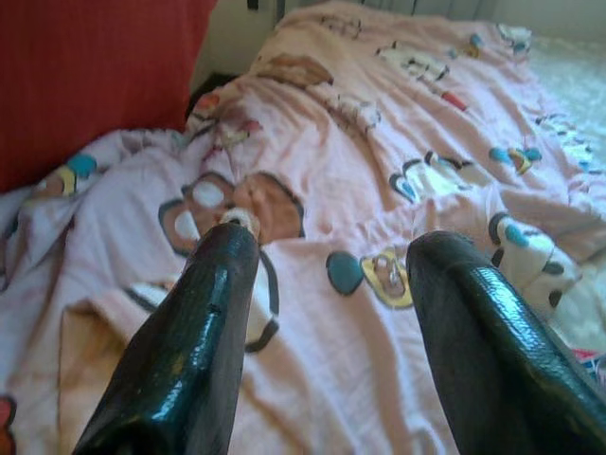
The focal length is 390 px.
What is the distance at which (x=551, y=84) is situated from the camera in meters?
0.94

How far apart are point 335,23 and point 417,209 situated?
2.455 ft

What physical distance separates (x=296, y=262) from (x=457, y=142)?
1.402 ft

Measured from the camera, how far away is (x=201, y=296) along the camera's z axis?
2.61 inches

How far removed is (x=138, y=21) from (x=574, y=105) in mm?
942

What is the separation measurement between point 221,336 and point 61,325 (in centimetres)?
26.6

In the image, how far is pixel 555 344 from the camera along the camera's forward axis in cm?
5.8

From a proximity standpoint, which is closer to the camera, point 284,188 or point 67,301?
point 67,301

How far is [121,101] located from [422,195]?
417 mm

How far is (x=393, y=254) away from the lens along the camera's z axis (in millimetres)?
414

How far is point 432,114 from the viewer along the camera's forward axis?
0.72m

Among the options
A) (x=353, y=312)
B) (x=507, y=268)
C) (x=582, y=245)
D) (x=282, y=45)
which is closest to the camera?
(x=353, y=312)

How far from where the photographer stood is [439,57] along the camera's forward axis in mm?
950

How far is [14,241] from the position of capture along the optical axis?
13.32 inches

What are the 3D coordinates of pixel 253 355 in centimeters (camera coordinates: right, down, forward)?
(-3.8, 10.1, 29.8)

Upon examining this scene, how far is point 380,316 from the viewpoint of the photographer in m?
0.35

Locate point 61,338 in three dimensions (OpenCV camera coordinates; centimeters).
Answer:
(-16.9, 7.9, 26.5)

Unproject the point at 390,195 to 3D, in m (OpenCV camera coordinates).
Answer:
(0.123, -0.044, 0.523)

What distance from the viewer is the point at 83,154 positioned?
0.45 m

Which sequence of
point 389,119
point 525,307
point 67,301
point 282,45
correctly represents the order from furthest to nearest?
1. point 282,45
2. point 389,119
3. point 67,301
4. point 525,307

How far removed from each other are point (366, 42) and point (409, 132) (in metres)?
0.43

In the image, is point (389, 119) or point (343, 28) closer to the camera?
point (389, 119)

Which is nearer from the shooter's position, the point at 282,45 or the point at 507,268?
the point at 507,268
